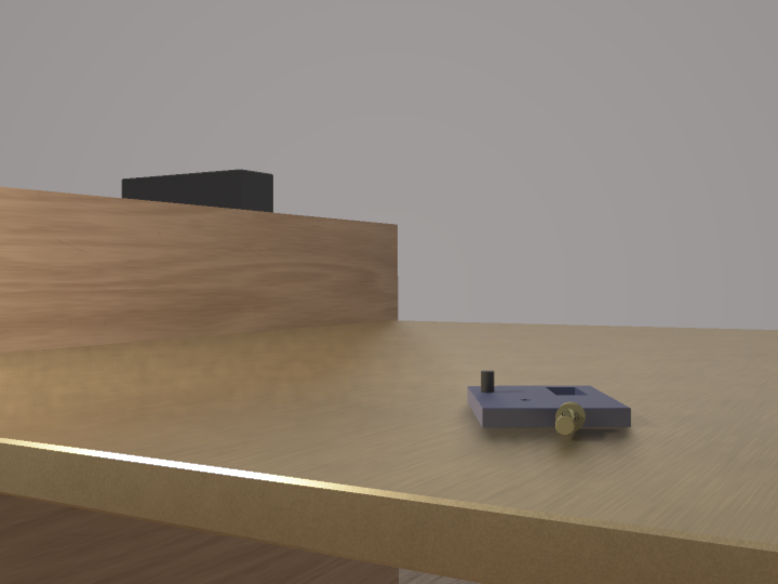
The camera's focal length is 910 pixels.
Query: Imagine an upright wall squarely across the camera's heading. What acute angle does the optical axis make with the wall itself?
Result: 89°
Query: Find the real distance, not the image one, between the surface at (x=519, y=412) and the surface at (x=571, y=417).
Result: 4.5 centimeters
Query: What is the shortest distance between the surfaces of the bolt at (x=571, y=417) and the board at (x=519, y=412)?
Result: 0.5 centimeters
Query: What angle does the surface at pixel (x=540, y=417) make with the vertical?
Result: 0°
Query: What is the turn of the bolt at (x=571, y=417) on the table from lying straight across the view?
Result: 73°
